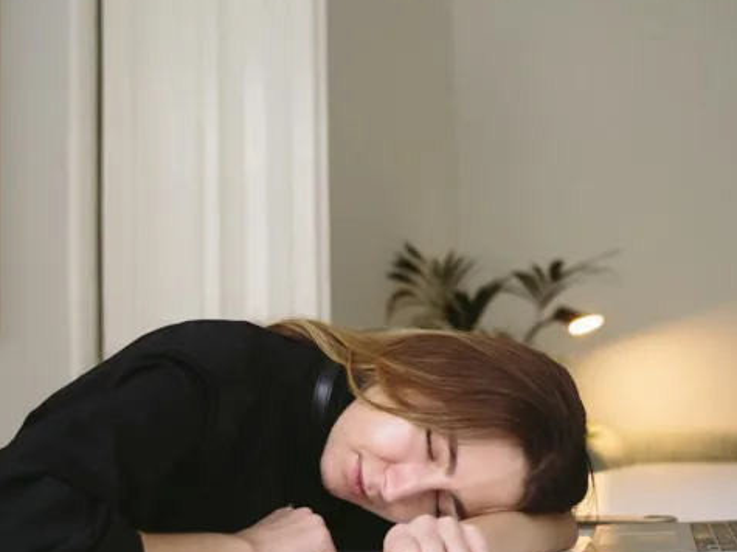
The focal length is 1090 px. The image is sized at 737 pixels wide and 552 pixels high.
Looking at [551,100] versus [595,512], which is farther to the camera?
[551,100]

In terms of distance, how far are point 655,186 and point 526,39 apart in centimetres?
109

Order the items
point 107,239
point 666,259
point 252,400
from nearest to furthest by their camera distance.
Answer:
point 252,400 → point 107,239 → point 666,259

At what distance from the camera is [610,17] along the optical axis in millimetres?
5732

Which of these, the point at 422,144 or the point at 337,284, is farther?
the point at 422,144

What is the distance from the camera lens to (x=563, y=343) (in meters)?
5.69

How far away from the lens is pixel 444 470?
1186 millimetres

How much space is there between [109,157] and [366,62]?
2166 mm

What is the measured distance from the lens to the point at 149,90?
306cm

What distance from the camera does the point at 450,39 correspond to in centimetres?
609

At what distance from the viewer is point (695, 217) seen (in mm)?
5438

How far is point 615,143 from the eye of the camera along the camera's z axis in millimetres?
5652

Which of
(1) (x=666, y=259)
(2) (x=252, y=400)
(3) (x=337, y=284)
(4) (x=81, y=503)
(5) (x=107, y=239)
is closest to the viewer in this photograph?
(4) (x=81, y=503)

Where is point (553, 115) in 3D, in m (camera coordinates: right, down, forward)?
(0.99, -0.85, 5.81)

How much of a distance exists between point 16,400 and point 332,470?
5.92 feet

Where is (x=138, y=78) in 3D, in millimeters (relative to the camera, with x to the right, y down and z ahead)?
(-615, -532, 3067)

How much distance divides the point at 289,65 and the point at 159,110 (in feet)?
1.22

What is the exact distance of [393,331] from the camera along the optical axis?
1397mm

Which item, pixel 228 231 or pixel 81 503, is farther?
pixel 228 231

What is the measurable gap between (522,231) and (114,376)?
4.86 metres

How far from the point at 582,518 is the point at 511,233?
424 cm

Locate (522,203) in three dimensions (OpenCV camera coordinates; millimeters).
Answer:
(829, -386, 5841)

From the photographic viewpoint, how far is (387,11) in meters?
5.27
